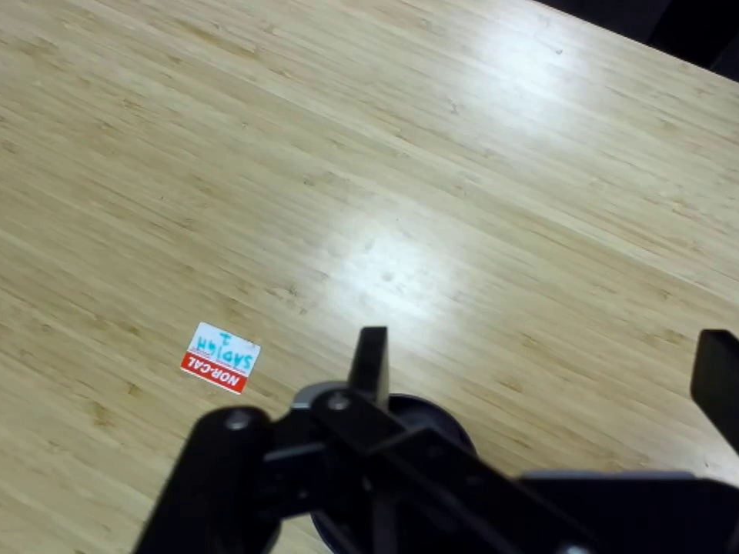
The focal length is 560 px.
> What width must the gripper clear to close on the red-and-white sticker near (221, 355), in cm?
5.0 cm.
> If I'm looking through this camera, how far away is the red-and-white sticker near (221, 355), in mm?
412 mm.
